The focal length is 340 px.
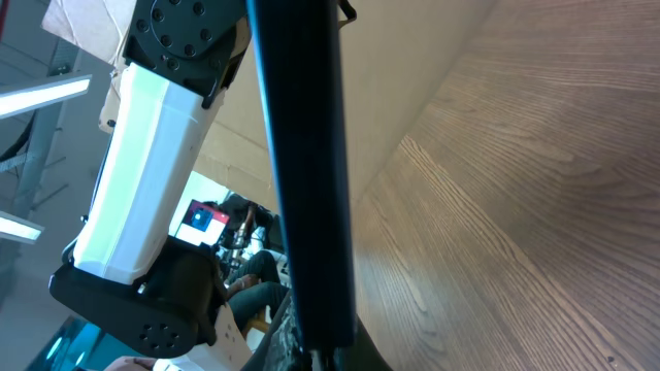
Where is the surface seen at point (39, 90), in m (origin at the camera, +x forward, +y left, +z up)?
(2.420, 2.097, 0.686)

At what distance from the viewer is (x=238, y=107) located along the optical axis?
0.835m

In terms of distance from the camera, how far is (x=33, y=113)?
2838 mm

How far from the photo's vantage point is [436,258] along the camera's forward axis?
20.79 inches

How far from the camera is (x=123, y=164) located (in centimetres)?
23.4

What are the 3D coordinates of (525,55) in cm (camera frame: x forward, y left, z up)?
(57.4, -34.2, 22.3)

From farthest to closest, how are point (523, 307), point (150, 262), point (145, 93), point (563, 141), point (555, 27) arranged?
point (555, 27) → point (563, 141) → point (523, 307) → point (150, 262) → point (145, 93)

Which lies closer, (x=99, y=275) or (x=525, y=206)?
(x=99, y=275)

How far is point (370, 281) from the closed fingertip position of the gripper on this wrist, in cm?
60.0

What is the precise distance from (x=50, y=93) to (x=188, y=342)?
309.6 cm

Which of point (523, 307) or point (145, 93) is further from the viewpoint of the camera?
point (523, 307)

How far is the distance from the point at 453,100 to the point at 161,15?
0.651 meters

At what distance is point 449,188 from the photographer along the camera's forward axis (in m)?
0.587

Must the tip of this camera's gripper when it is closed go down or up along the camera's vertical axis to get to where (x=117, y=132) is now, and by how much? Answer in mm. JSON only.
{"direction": "up", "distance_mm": 70}

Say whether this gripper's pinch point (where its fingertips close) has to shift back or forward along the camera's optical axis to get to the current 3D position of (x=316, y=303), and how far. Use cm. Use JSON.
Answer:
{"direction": "back", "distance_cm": 3.4}

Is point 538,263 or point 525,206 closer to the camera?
point 538,263

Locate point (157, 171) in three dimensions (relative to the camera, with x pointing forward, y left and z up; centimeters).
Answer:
(23.8, 12.1, 0.9)

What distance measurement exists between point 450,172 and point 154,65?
1.708 feet

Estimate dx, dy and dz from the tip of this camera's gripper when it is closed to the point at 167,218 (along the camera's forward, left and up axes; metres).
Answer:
(0.172, 0.127, 0.007)

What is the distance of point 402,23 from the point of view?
0.759 metres

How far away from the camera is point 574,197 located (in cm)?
37.1

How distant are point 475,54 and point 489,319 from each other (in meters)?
0.578

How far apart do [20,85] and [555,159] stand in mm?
3196

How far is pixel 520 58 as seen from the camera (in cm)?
58.2

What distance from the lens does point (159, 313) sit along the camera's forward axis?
0.278m

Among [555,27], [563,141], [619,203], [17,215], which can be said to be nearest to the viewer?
[619,203]

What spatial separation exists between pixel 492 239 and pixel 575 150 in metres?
0.146
